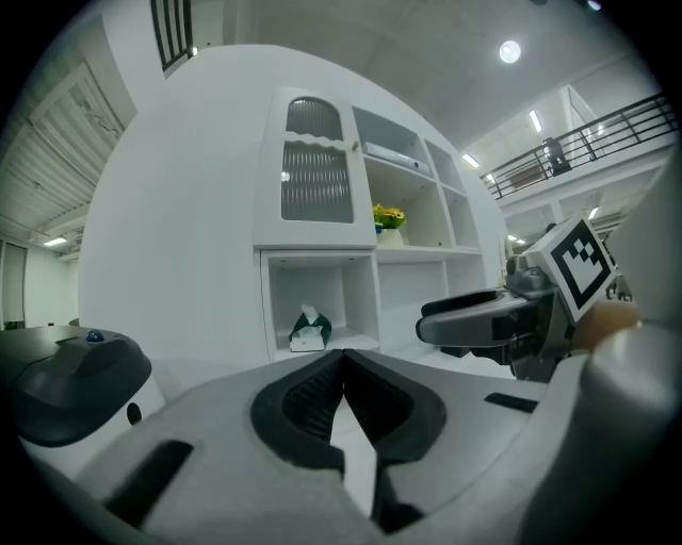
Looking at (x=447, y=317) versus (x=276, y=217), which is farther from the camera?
(x=276, y=217)

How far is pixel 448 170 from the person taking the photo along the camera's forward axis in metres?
0.77

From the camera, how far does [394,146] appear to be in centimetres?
70.5

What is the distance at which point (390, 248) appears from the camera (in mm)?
441

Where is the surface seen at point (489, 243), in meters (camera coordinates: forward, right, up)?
(1.252, 1.468, 0.288)

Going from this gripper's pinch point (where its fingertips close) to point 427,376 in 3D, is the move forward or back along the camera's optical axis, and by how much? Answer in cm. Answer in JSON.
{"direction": "back", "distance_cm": 4.5}

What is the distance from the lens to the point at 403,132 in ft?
2.04

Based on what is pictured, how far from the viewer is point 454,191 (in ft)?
2.15

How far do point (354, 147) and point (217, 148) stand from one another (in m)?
0.62

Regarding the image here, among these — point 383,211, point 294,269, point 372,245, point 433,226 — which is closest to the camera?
point 372,245

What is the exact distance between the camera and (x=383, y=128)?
0.60 metres

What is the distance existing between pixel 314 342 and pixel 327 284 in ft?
0.89

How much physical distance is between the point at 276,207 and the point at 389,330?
656 mm

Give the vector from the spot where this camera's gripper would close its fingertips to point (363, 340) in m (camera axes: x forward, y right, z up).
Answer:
(0.318, 0.054, -0.137)

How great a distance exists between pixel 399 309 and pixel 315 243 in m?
0.55

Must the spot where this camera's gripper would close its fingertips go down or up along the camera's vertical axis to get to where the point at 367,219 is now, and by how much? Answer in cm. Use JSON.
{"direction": "up", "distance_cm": 19.2}

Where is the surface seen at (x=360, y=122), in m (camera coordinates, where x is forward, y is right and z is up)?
(0.565, 0.085, 0.671)

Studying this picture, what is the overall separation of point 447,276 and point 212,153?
139.8cm

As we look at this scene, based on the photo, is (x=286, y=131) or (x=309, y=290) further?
(x=309, y=290)

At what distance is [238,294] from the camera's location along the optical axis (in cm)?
49.6

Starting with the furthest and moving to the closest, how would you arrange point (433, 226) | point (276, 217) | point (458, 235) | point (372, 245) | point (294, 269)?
point (458, 235) > point (433, 226) > point (294, 269) > point (372, 245) > point (276, 217)

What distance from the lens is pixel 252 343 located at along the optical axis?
48.9cm

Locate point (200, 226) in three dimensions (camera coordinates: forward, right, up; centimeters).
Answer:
(46.9, -51.8, 17.0)

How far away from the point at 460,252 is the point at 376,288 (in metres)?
0.48

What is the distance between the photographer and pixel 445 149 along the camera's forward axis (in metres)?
0.71

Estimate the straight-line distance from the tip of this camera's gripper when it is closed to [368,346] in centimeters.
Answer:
32.0

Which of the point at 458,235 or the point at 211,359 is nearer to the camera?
the point at 211,359
